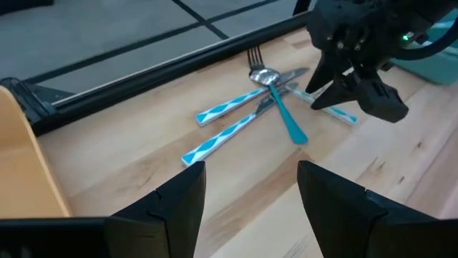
Trimming the image from the bottom edge upward, which of the light-blue handle seen at (x=298, y=136) or the spoon seen at (x=266, y=76) stays visible longer?
The spoon.
Calling sorted(objects, key=lambda o: o.y) on pixel coordinates with y pointing down, which is last, the light-blue handle seen at (x=298, y=136) or the spoon seen at (x=266, y=76)?
The light-blue handle.
Splitting the image down the middle and listing items per half, on which half's list, left or right, does the light-blue handle seen at (x=298, y=136) appear?
Right.
